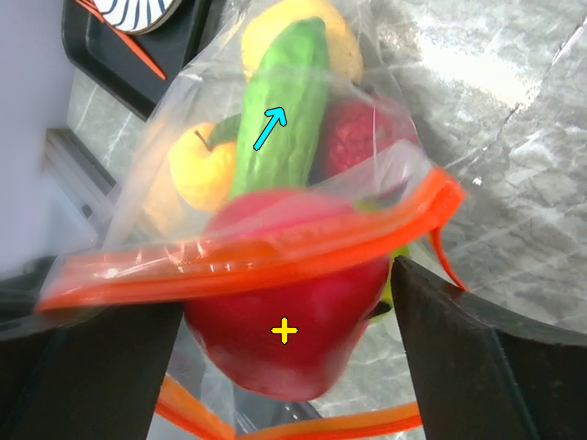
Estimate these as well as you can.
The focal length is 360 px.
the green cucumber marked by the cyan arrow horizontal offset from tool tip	Left: 0.6 cm
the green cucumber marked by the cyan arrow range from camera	19.5 cm
